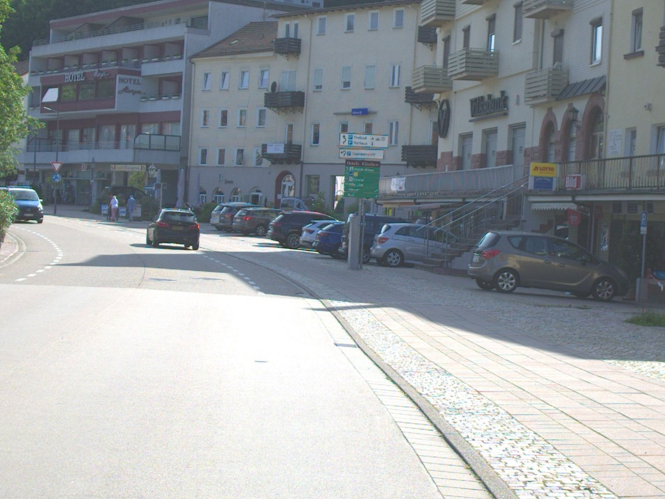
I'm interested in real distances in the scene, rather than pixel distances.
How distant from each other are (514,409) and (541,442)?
2107 mm

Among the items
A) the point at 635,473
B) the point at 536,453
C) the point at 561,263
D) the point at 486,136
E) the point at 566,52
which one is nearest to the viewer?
the point at 635,473

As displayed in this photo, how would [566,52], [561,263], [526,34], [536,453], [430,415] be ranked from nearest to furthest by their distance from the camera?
[536,453], [430,415], [561,263], [566,52], [526,34]

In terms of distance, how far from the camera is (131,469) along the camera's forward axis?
377 inches

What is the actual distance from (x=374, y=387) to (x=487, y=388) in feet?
3.72

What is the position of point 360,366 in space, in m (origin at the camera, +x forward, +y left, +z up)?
(17.68, -0.33, -1.35)

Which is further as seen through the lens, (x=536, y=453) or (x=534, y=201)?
(x=534, y=201)

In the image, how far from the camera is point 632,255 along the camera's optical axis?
48316mm

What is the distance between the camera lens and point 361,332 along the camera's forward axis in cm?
2351

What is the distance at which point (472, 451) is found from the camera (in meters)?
10.7

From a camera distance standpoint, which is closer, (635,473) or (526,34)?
(635,473)

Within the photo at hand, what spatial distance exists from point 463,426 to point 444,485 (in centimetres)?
289

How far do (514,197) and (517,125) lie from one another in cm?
1024

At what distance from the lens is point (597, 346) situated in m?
21.5

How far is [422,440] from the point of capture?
11304mm

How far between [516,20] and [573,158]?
33.2 ft

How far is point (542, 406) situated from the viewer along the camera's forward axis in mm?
13814

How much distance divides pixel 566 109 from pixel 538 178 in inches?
192

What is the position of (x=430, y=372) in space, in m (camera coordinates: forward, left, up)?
(17.18, -1.11, -1.38)

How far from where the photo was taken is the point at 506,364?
1847 centimetres

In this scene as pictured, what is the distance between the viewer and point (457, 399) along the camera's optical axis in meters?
14.2

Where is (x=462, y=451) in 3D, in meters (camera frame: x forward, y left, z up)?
(10.83, -0.92, -1.42)

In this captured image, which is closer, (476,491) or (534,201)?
(476,491)
